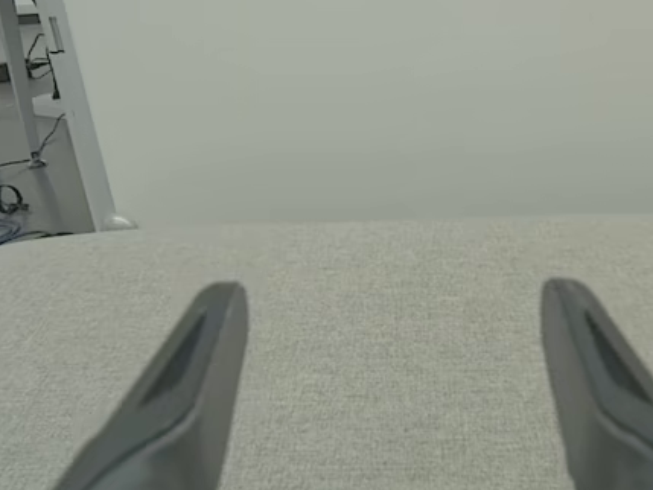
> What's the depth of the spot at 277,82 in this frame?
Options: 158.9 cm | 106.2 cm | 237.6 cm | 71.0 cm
71.0 cm
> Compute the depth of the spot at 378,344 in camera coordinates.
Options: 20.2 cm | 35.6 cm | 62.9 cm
35.6 cm
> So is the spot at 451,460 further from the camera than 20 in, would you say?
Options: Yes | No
No
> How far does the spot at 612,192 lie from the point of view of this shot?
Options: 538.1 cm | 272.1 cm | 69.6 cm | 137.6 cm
69.6 cm
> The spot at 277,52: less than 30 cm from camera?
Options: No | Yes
No
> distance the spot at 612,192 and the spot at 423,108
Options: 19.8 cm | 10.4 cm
19.8 cm
